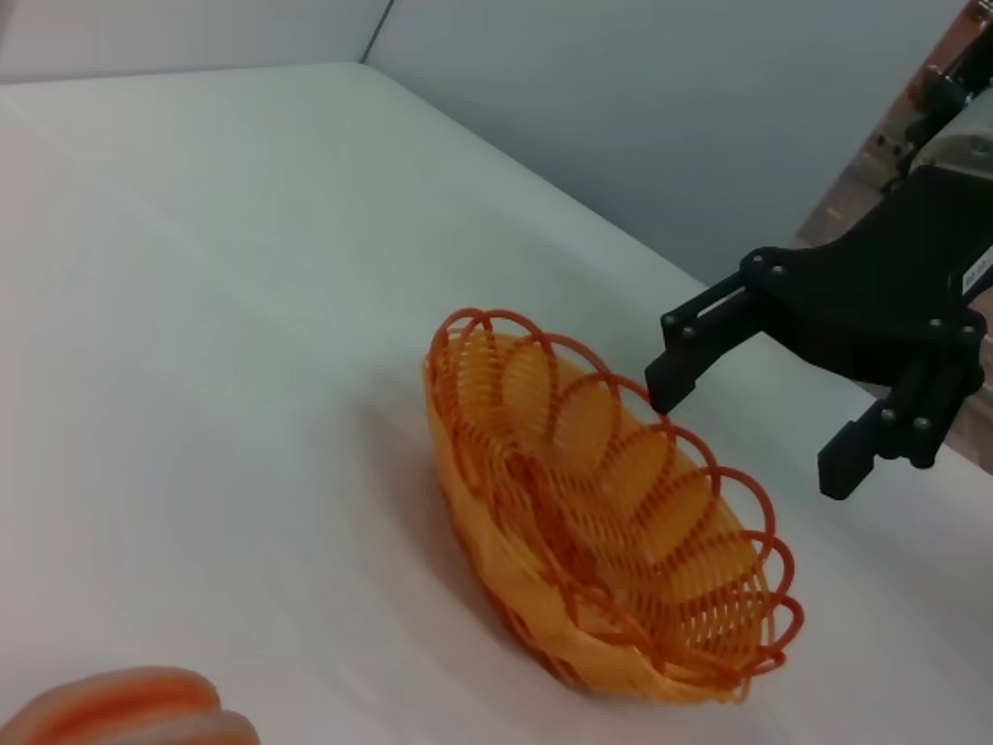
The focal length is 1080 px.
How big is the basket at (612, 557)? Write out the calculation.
Actual span ≈ 14.2 cm
Edges: (426, 389), (768, 672)
Apparent span = √((768 − 426)² + (672 − 389)²) = 444 px
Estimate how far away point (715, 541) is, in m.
0.396
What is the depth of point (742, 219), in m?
0.773
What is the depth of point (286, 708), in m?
0.290
